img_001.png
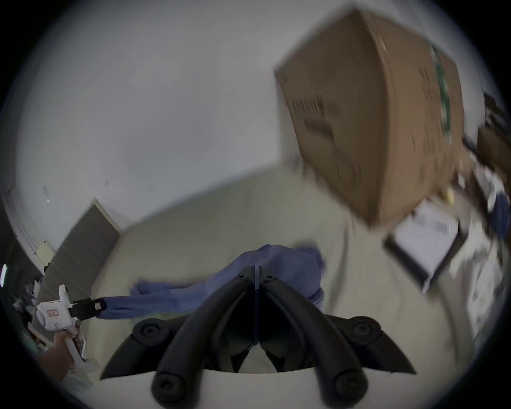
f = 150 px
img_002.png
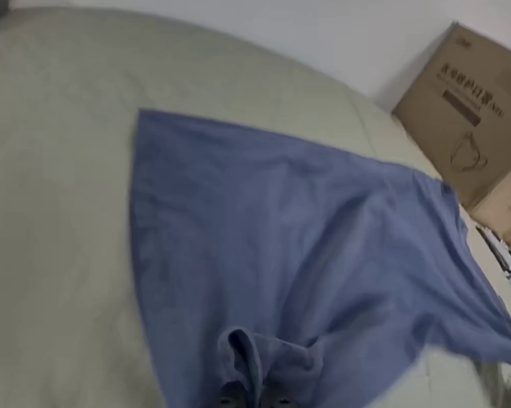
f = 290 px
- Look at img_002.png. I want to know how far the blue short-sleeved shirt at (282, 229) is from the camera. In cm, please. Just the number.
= 26.2
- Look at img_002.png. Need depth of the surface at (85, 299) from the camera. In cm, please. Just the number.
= 15.8
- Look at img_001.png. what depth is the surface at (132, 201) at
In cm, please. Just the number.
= 84.3
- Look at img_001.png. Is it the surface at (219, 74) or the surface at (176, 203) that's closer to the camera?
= surface at (219, 74)
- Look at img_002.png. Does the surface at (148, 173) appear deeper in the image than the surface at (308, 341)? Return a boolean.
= True
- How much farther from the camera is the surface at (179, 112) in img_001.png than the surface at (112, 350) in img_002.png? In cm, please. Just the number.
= 45.3
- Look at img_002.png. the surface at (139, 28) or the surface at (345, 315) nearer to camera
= surface at (345, 315)
